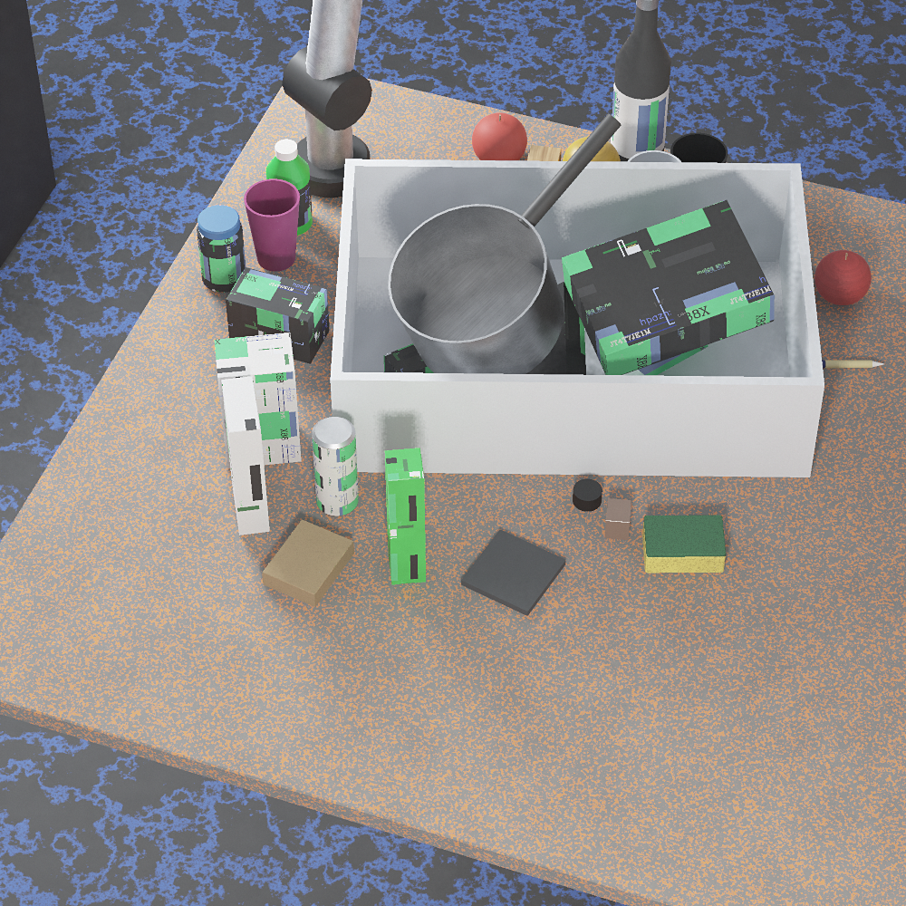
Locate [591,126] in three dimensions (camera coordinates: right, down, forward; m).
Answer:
(0.272, -0.644, 4.981)

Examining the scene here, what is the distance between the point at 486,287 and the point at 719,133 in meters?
1.871

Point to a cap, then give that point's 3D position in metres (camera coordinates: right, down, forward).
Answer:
(587, 495), at (0.167, 0.052, 3.146)

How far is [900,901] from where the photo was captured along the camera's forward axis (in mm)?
2782

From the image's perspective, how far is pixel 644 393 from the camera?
121.33 inches

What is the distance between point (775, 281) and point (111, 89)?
6.706 ft

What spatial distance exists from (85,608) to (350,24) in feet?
2.858

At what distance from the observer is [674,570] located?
308.5 centimetres

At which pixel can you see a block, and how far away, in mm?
[618, 519], 3102 mm

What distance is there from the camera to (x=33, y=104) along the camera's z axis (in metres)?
4.669

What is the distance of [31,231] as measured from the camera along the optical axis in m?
4.785

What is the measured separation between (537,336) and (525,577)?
0.295 meters

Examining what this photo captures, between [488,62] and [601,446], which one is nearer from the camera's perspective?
[601,446]

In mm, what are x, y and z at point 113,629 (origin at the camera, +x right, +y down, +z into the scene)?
(-407, 212, 3035)

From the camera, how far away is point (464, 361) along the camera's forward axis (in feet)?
10.127

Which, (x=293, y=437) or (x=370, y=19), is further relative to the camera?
(x=370, y=19)

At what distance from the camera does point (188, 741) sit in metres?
2.926

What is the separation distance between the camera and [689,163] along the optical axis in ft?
10.929

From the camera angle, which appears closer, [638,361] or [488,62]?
[638,361]
